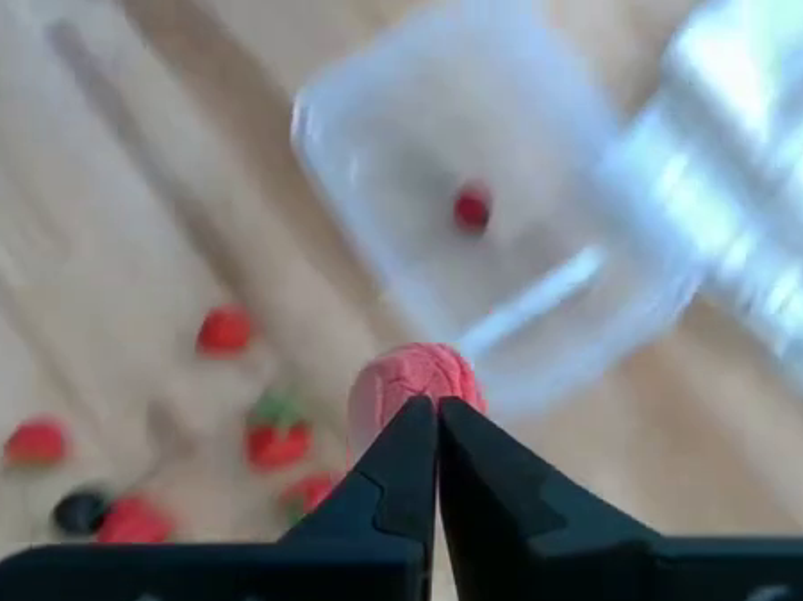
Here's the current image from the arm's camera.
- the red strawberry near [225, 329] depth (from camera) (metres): 0.284
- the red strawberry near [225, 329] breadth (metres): 0.025
